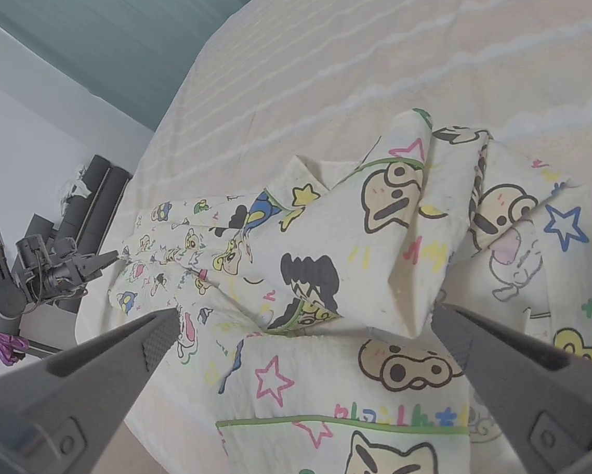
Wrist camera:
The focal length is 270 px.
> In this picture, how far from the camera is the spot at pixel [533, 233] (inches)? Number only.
4.5
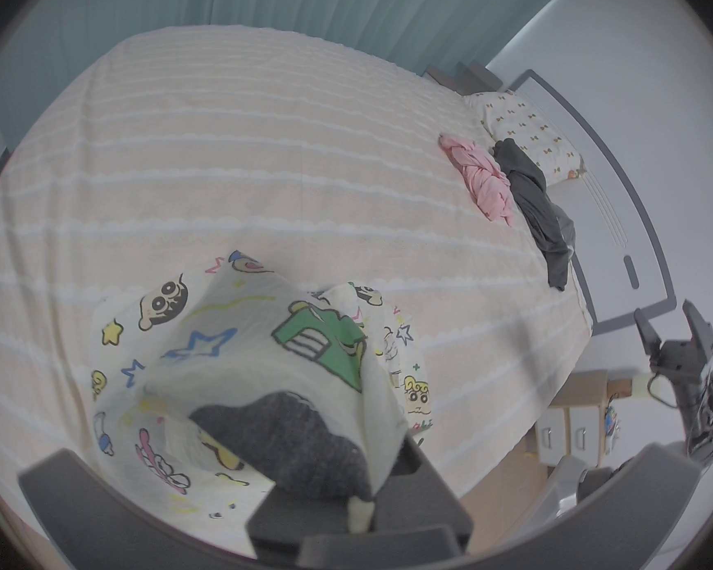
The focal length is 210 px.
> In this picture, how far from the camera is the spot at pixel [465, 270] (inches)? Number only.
13.1
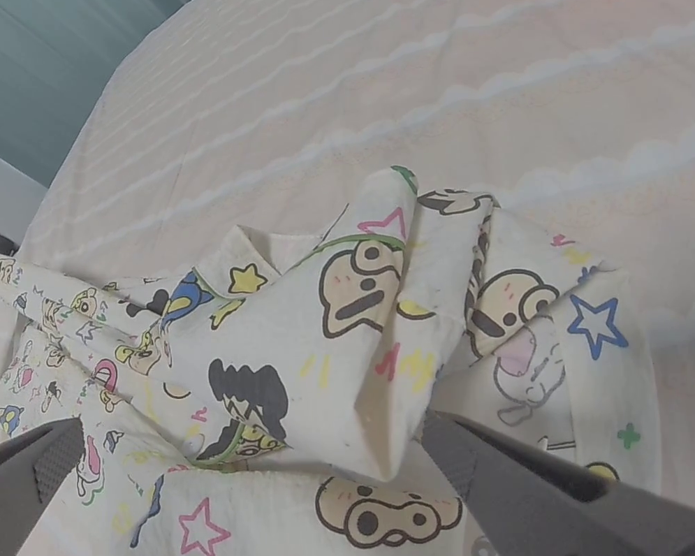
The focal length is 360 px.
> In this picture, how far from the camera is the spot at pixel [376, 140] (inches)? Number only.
9.2
